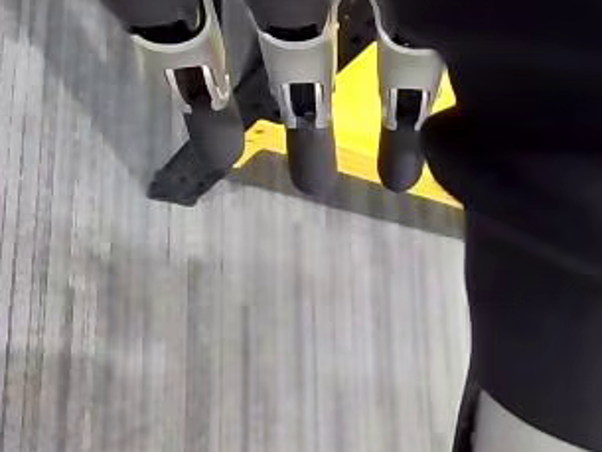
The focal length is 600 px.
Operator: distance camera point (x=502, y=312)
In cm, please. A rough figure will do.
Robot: Roughly 7cm from the viewpoint.
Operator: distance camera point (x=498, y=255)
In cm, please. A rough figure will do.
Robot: Roughly 7cm from the viewpoint.
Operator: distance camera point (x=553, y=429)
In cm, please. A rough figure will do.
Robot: Roughly 7cm from the viewpoint.
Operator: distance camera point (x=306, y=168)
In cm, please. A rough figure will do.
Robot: Roughly 21cm from the viewpoint.
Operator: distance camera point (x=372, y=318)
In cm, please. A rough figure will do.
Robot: Roughly 79cm from the viewpoint.
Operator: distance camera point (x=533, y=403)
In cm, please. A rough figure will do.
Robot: Roughly 7cm from the viewpoint.
